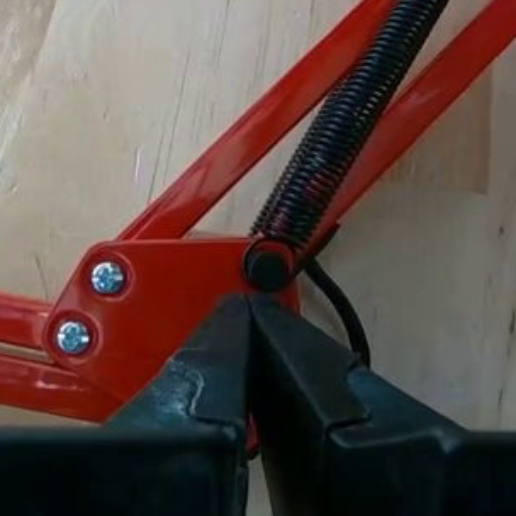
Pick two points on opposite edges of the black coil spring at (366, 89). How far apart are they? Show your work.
Real size ~ 1.0 cm
Edge pixels: (347, 78), (388, 102)
Size in pixels = sqrt((388 - 347)**2 + (102 - 78)**2) = 48 px
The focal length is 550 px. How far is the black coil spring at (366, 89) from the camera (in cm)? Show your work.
Distance from the camera = focal length * real size / size in pixels = 550 * 1.0 / 48 = 11.5 cm
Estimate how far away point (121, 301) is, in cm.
11.1
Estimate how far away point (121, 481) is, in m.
0.036
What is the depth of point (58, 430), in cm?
3.6
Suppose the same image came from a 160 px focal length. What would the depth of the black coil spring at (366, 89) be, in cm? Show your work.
Distance from the camera = focal length * real size / size in pixels = 160 * 1.0 / 48 = 3.3 cm
